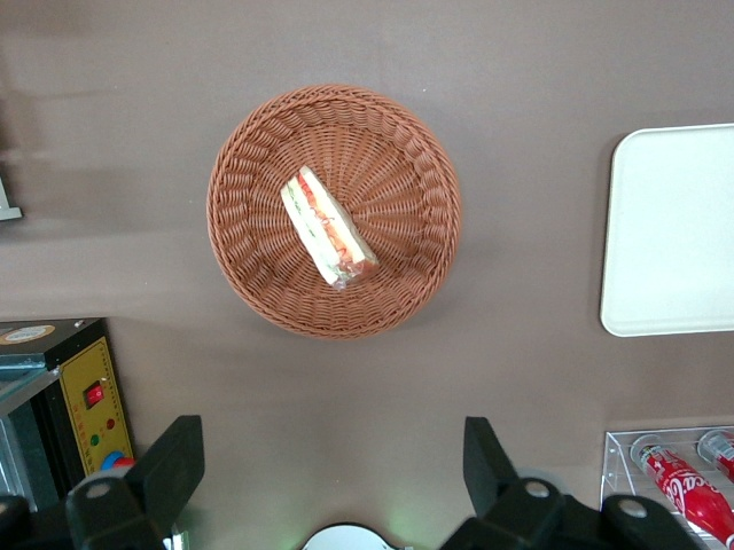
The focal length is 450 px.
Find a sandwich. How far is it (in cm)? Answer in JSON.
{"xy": [329, 228], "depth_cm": 47.8}
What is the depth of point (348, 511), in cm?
68.8
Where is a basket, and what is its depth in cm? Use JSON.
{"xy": [247, 183], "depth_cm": 53.9}
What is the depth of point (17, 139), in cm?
54.8
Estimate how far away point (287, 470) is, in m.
0.670
